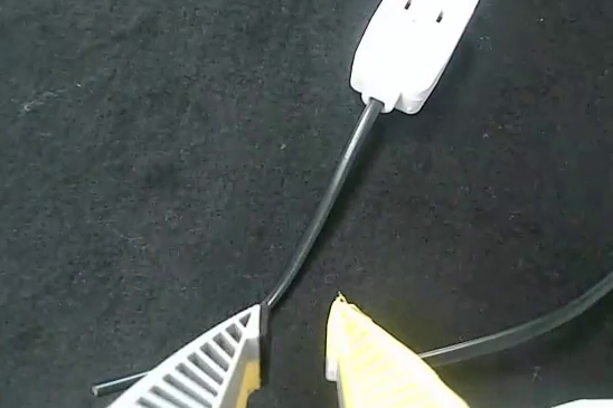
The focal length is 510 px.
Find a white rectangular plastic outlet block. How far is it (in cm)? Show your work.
Position in the image: (415, 29)
Opposite edges: (371, 18), (449, 58)
Apparent size = sqrt((449 - 371)^2 + (58 - 18)^2) = 88 px
Real size: about 3.0 cm
Depth = focal length * real size / apparent size = 510 * 3.0 / 88 = 17.4 cm
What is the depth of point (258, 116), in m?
0.181
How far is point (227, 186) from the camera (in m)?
0.172
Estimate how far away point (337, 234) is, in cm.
16.9
